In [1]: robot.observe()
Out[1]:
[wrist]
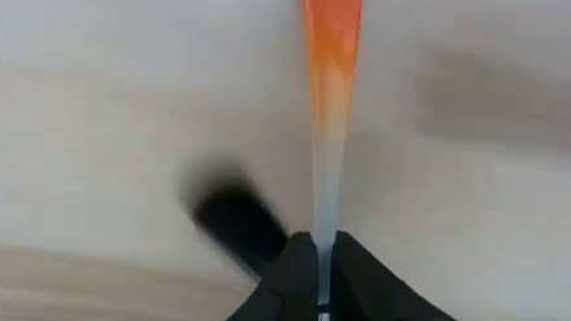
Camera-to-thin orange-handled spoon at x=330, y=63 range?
Somewhere near 11.1cm.
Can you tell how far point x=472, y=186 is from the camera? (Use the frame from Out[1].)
That's 12.0cm.
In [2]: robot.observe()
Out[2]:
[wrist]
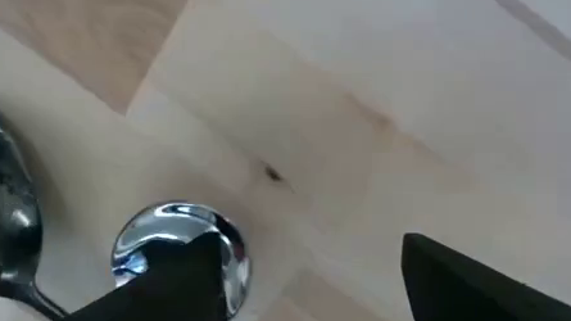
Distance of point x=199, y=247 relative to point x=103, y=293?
My estimate is 7.7cm.
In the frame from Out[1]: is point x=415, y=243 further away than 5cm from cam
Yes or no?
yes
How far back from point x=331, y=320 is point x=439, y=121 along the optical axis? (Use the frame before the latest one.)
By about 2.9cm.
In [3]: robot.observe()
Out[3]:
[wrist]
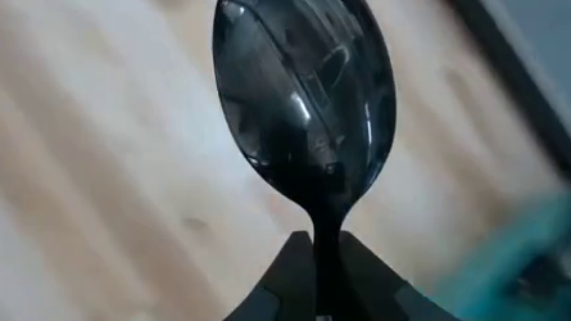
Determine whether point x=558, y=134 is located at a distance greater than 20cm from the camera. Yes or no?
yes
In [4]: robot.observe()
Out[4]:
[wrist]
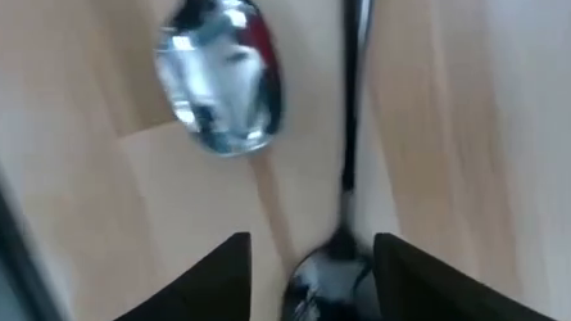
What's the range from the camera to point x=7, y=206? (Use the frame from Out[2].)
I'd say 12.9cm.
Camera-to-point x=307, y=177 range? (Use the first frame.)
Somewhere near 11.8cm.
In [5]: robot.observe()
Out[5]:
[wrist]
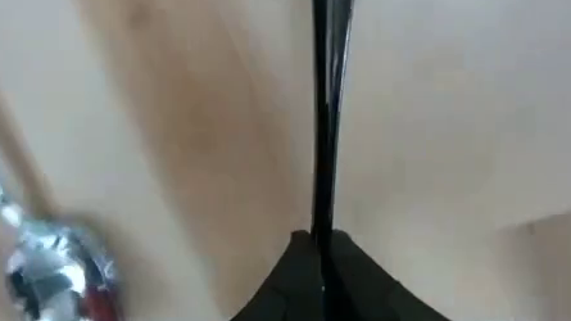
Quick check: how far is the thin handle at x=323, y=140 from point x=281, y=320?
Best guess: 5.6cm.
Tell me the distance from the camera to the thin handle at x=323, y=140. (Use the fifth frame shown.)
10.9cm.
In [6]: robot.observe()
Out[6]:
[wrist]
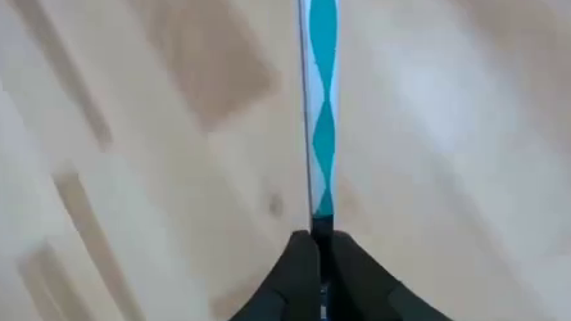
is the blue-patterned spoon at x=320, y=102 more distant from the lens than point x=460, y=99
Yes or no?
no
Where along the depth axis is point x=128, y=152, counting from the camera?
Roughly 20.8cm from the viewpoint.
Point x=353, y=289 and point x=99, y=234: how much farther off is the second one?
by 13.4cm
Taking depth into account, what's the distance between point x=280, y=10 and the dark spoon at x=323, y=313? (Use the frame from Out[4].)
I get 10.3cm.
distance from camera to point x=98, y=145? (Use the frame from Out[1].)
About 11.3cm.
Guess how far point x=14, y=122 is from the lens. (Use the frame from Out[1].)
Roughly 11.1cm from the viewpoint.
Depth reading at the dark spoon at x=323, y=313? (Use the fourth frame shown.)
It's 14.6cm away.
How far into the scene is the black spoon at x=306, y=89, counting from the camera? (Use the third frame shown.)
About 9.9cm.
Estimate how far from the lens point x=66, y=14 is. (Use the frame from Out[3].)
Point x=66, y=14 sits about 32.3cm away.
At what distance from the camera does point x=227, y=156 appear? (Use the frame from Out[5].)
I'd estimate 11.7cm.
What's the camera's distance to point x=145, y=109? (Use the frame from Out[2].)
Around 13.1cm.
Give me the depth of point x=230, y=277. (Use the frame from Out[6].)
19.6cm or so.
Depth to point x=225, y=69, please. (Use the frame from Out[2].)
12.5cm.
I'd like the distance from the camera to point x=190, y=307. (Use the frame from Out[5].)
I'd say 13.2cm.
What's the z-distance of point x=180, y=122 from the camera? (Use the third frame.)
The camera is 33.0cm from point x=180, y=122.
